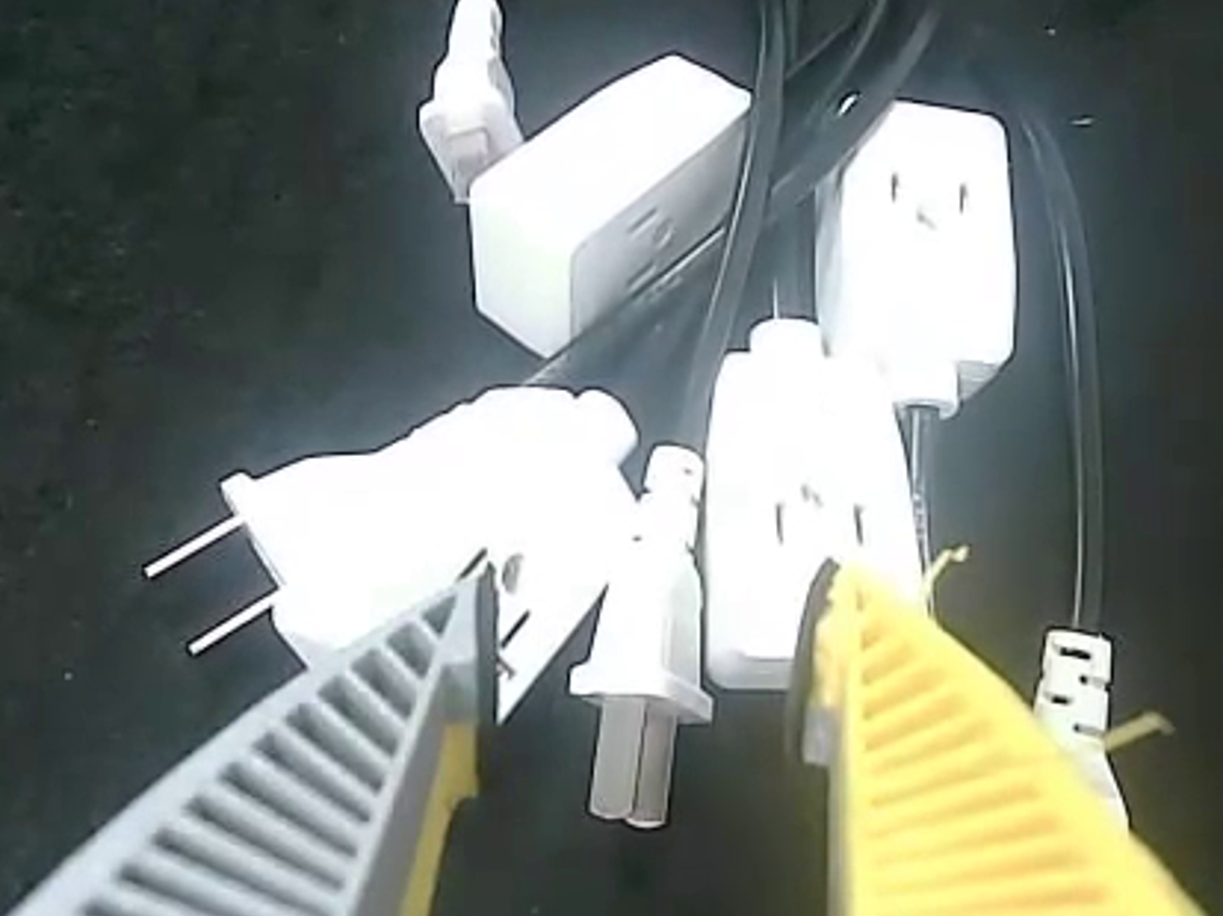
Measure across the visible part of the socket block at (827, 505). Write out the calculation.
Real size ≈ 3.1 cm
Edges: (707, 505), (911, 505)
Size in pixels = 911 - 707 = 204 px
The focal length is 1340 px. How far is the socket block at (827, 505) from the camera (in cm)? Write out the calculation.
Depth = focal length × real size / size in pixels = 1340 × 3.1 / 204 = 20.4 cm
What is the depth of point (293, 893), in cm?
9.0
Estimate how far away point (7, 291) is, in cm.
22.2
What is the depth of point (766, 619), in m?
0.19
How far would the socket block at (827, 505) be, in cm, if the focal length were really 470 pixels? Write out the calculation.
Depth = focal length × real size / size in pixels = 470 × 3.1 / 204 = 7.1 cm
